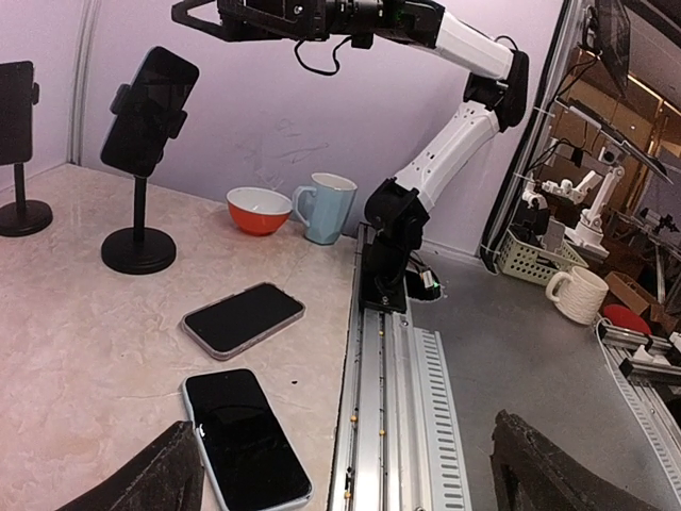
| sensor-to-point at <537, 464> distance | 6.7 centimeters |
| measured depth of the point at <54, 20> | 51.7 centimeters |
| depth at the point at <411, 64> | 65.3 centimeters |
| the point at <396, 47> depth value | 64.0 centimeters |
